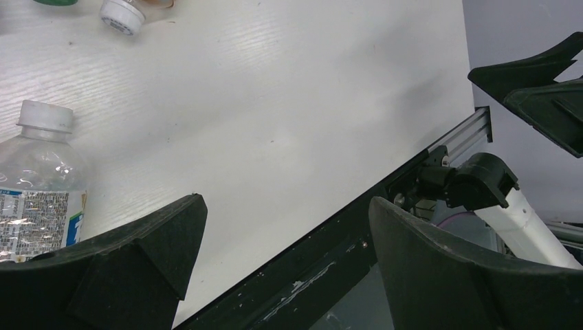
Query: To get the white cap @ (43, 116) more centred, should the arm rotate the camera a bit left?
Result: Yes.
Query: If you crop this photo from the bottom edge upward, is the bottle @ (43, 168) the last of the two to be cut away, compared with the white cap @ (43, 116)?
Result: No.
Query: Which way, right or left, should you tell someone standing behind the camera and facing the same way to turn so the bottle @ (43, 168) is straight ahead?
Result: Left.
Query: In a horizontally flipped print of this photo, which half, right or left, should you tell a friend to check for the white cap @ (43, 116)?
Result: Right.
